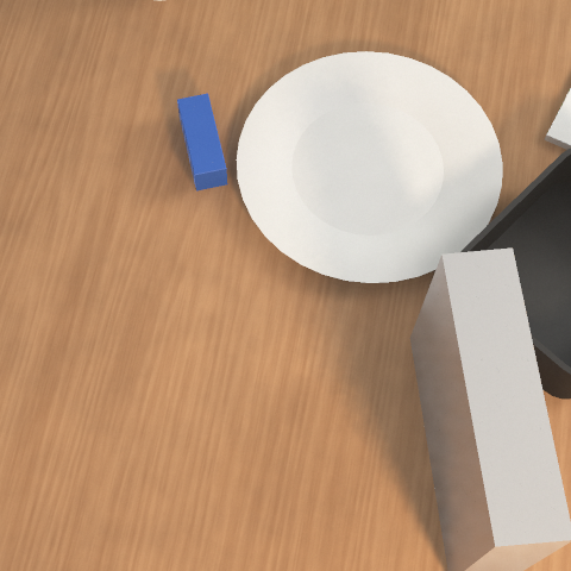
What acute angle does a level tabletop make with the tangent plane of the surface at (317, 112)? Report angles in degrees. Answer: 15
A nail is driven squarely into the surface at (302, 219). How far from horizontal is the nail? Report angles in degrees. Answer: 73
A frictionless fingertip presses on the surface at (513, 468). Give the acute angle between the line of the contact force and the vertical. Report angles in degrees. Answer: 0
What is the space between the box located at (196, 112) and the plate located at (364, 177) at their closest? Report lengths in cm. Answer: 1
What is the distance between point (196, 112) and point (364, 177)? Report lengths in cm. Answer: 18
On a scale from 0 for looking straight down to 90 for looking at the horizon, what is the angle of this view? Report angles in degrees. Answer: 23
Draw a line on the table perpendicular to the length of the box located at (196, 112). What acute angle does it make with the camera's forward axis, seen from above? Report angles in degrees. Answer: 77
